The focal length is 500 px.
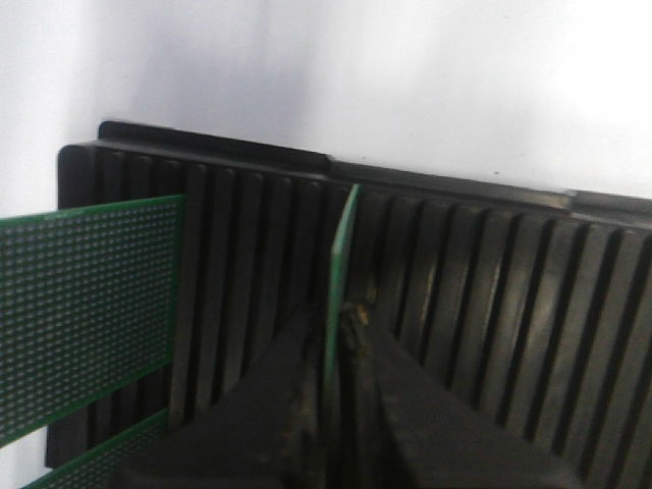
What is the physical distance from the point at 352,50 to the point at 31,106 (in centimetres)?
13.3

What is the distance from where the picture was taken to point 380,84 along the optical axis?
0.184m

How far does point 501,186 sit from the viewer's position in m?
0.175

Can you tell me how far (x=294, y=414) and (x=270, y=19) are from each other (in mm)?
157

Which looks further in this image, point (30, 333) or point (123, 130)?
point (123, 130)

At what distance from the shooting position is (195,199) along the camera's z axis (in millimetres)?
162

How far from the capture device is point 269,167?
0.169 metres

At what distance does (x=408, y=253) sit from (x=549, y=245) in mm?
41

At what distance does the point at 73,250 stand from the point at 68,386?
3.9cm

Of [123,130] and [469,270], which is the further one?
[123,130]

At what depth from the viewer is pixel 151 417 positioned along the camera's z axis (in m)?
0.175

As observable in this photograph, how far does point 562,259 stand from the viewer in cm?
14.7

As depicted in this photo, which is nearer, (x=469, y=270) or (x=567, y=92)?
(x=469, y=270)

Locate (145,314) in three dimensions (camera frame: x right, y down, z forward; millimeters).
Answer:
(-58, 29, 159)

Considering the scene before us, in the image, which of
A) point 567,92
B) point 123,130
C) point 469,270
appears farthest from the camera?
point 123,130

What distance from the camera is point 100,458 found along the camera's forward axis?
0.160m

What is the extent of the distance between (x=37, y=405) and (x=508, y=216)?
0.140m

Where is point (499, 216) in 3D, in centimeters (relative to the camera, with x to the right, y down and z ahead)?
(5.1, -0.2, 14.8)

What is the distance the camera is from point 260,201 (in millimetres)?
159

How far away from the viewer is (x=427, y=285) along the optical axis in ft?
0.506

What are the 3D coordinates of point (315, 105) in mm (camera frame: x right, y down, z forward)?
(-4, -44, 189)

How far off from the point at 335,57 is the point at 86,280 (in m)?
0.114

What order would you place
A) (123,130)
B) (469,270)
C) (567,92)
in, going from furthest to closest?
(123,130) → (567,92) → (469,270)
